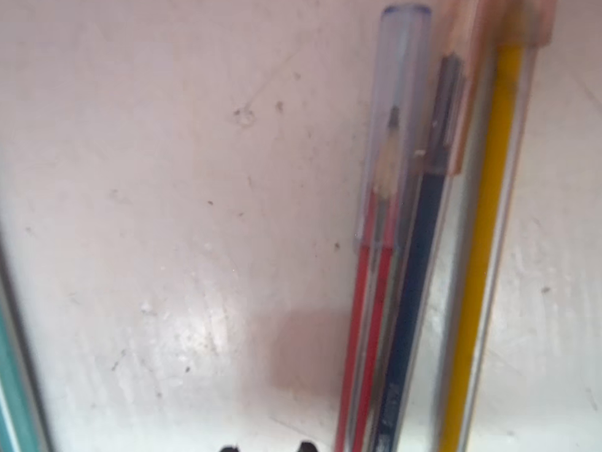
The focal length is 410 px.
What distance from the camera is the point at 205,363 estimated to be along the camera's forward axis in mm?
115

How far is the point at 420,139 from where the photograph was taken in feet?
0.316

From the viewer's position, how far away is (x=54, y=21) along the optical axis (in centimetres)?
9.5

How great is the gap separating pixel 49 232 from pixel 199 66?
59mm

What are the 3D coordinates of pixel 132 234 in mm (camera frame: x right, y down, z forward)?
(-45, 2, 106)

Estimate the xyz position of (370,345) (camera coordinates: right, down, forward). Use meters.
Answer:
(0.018, 0.029, 0.109)

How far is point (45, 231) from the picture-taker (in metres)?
0.107

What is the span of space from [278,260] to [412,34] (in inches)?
2.26

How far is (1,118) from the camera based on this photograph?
101 mm

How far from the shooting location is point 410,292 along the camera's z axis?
105 millimetres

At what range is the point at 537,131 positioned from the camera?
0.312 feet

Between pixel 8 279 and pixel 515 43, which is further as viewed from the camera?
pixel 8 279

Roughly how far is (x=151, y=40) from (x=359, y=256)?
0.227 ft

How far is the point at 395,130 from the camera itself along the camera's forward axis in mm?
96

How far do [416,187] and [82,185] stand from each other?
8.4 centimetres

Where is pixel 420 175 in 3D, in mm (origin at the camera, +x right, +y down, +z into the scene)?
(27, -11, 98)

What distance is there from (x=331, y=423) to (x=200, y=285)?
52 millimetres

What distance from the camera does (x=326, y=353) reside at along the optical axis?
112mm
